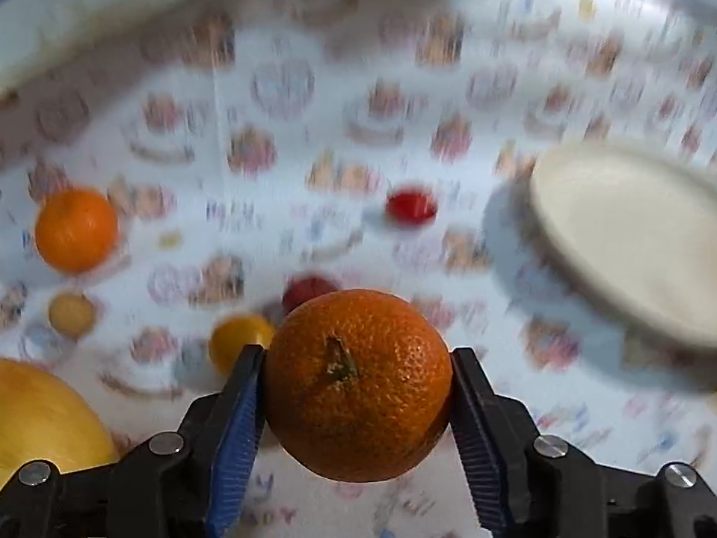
Left or right: which way does the bear-print cloth @ (249, 132) travel to reach the tangerine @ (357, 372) in this shot?
=> right
Ignoring left and right, is the yellow apple up or down from the bear-print cloth @ (249, 132) in the picture?
=> down
Hey, quick question: would the tangerine be too wide for the gripper if the fingers open to 8 cm?
=> no
Imagine someone sliding the yellow apple over to the bear-print cloth @ (249, 132). Right or left, in the image?
=> right
Thinking about the bear-print cloth @ (249, 132), would the yellow apple need to go farther away from the camera or closer to the camera to end up in the same spot?
=> farther
